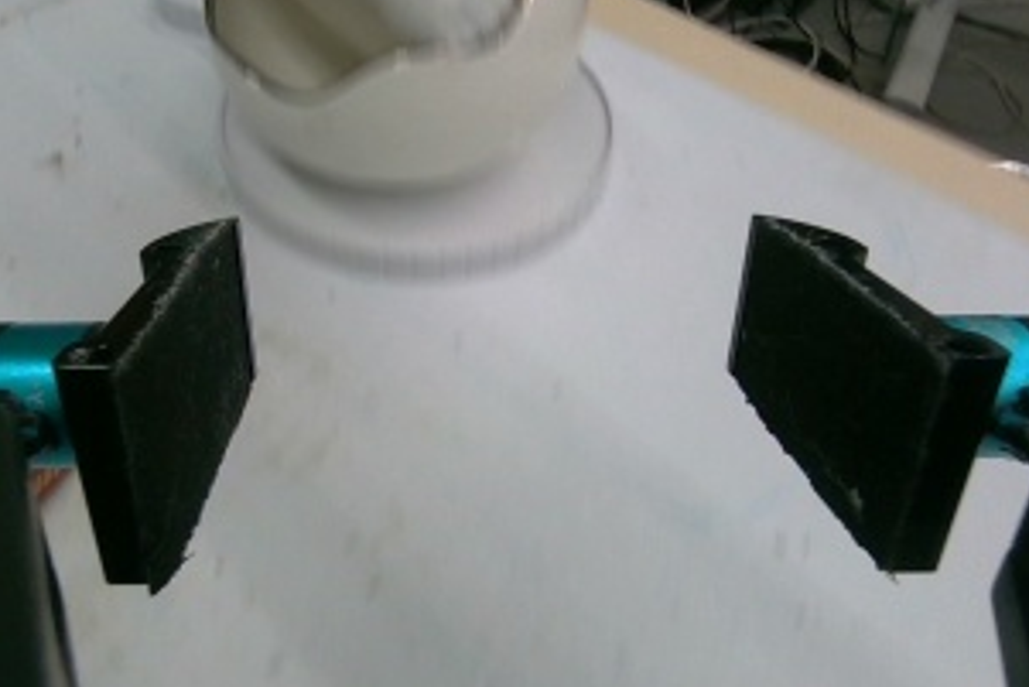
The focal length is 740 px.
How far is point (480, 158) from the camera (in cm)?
26.0
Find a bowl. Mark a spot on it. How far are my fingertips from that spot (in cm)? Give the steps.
Where the fingertips would meet: pixel (491, 364), depth ≈ 11.2 cm
Bowl: pixel (381, 111), depth ≈ 22.5 cm
Forward = object depth − fingertip depth = 22.5 − 11.2 = 11.3 cm
Right of the fingertips ≈ -2.4 cm
Down from the fingertips ≈ -6.8 cm
Total distance = √(forward² + right² + down²) = √(11.3² + (-2.4)² + (-6.8)²) = 13.4 cm
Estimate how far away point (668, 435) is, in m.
0.24
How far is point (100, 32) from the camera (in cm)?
36.6
